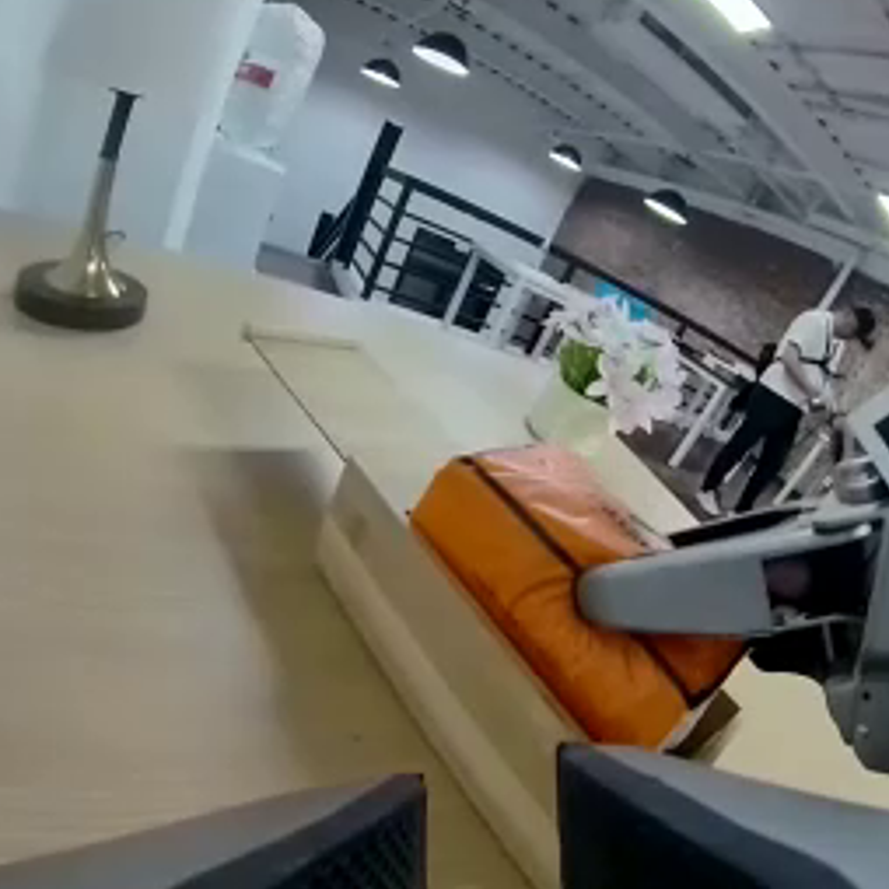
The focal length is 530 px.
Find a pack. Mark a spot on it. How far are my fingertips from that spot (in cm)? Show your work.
Where the fingertips would meet: pixel (517, 747), depth ≈ 11.0 cm
Pack: pixel (547, 558), depth ≈ 21.6 cm
Forward = object depth − fingertip depth = 21.6 − 11.0 = 10.6 cm
Right of the fingertips ≈ 1.9 cm
Down from the fingertips ≈ -3.1 cm
Straight-line distance = √(forward² + right² + down²) = √(10.6² + 1.9² + (-3.1)²) = 11.2 cm
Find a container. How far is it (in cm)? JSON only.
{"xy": [411, 624], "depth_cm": 25.1}
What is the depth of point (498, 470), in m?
0.24
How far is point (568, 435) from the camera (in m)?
0.66
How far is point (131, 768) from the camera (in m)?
0.17
